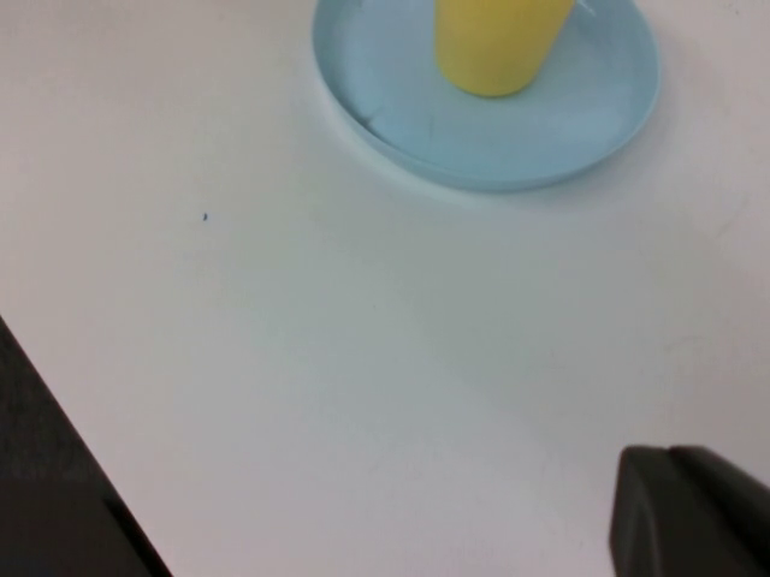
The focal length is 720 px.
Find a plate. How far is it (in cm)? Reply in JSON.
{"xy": [535, 137], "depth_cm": 36.8}
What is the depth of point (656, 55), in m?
0.390
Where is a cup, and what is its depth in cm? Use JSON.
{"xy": [493, 42], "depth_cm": 34.3}
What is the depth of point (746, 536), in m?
0.087
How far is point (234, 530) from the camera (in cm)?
27.9
